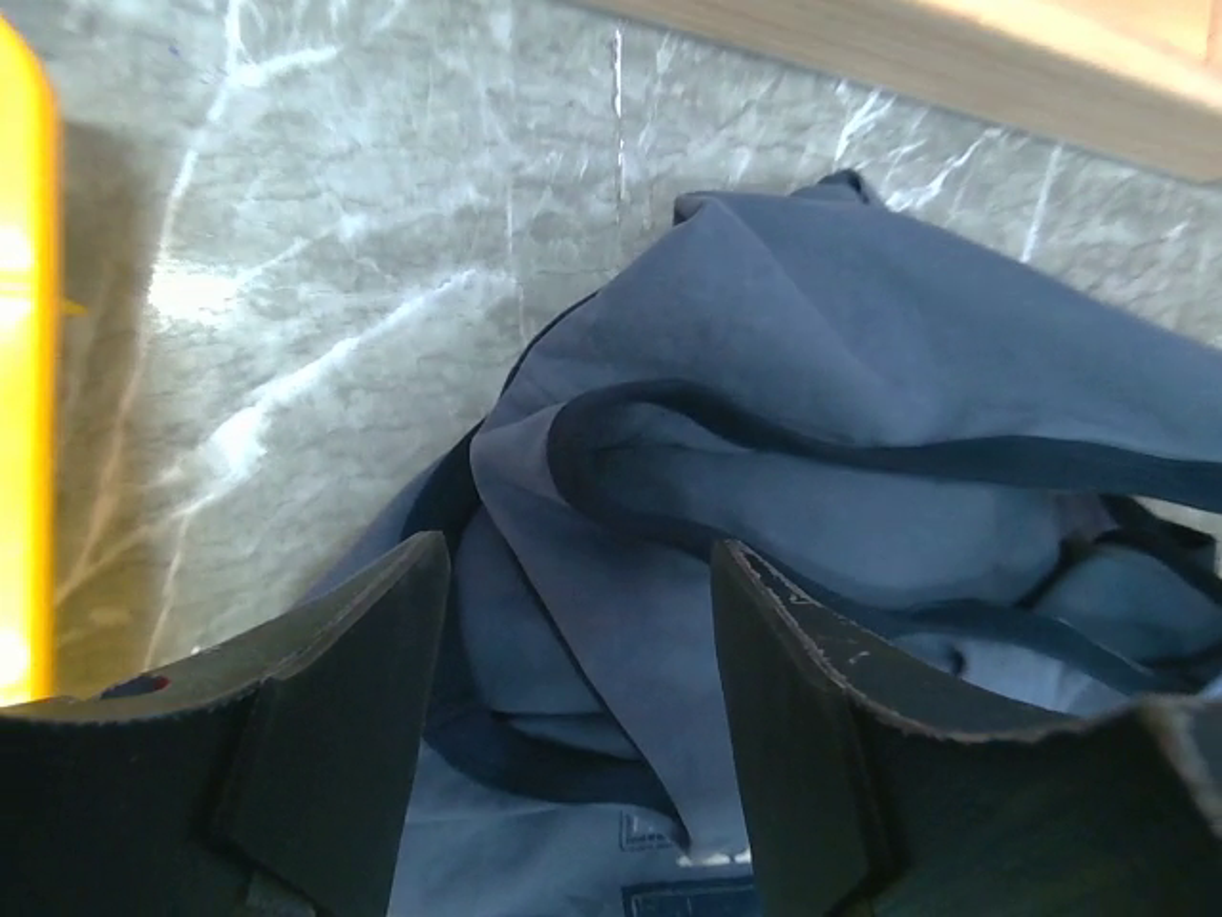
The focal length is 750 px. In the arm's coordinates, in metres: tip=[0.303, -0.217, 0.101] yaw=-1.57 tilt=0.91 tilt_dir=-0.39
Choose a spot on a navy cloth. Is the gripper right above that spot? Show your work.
Navy cloth: at (821, 381)
Going straight down, the gripper lands at: (495, 516)
Gap right in the image ≈ 0.076 m
Gap up in the image ≈ 0.037 m
Image right, in the arm's axes = (cos(yaw), sin(yaw)) = (cos(-1.57), sin(-1.57)) = (0.001, -1.000)
Image up, in the arm's axes = (-sin(yaw), cos(yaw)) = (1.000, 0.001)
Move = gap right · image right + gap up · image up = 0.076 · (0.001, -1.000) + 0.037 · (1.000, 0.001) = (0.037, -0.076) m
New position = tip + move = (0.303, -0.217) + (0.037, -0.076) = (0.340, -0.293) m
Distance to move = √(0.037² + (-0.076)²) = 0.085 m
Lined up (within 0.02 m)? 0.085 ≥ 0.02, so no
